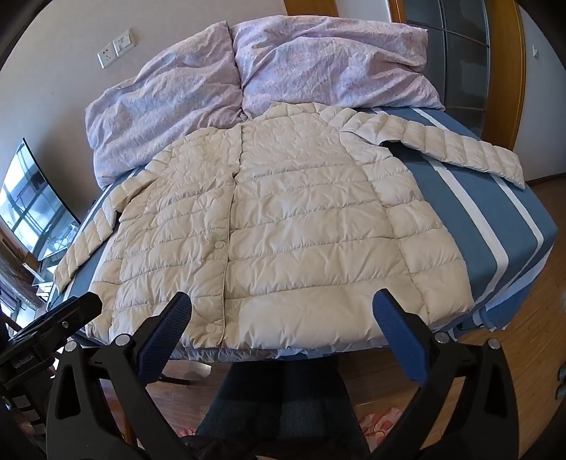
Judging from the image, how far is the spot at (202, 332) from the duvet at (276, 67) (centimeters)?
60 cm
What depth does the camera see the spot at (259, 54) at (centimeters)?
44 cm
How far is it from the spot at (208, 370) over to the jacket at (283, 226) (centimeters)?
84 cm
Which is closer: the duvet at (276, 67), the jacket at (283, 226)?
the jacket
